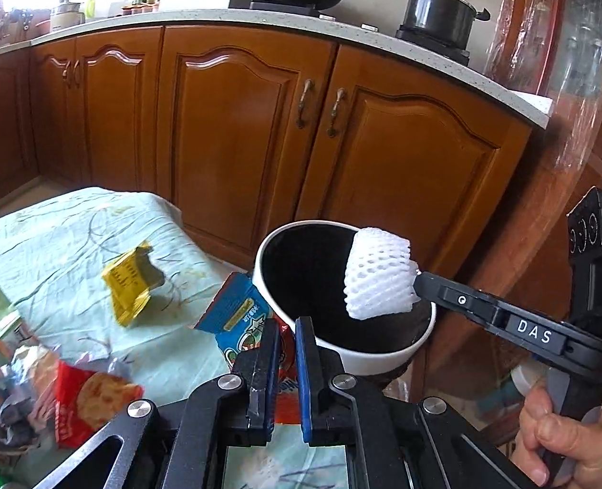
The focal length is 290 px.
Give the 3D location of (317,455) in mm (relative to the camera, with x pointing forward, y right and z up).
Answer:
(177, 15, -155)

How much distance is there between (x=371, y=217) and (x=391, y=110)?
0.851 feet

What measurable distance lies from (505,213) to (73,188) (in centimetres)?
160.1

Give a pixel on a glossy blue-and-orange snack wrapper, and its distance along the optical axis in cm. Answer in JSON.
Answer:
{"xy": [239, 319], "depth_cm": 12.8}

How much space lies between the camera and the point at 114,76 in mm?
663

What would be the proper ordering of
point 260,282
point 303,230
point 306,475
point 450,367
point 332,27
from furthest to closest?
point 450,367 > point 332,27 > point 303,230 > point 260,282 > point 306,475

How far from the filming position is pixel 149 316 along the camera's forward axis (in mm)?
236

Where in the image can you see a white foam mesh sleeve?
(378, 274)

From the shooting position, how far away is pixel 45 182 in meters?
1.051

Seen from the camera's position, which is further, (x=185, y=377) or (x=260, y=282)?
(x=260, y=282)

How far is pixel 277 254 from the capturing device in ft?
1.095

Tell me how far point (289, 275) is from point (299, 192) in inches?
15.16

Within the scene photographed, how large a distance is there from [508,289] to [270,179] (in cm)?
62.7

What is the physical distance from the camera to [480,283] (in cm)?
66.9

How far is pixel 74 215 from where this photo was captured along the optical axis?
0.311m

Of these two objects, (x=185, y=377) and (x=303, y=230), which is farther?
(x=303, y=230)

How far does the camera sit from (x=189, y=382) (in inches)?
7.88

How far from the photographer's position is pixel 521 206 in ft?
1.854

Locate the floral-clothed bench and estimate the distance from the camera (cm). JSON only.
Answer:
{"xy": [60, 248], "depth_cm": 26.4}

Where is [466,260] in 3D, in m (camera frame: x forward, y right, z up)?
(0.767, 0.488, -0.045)
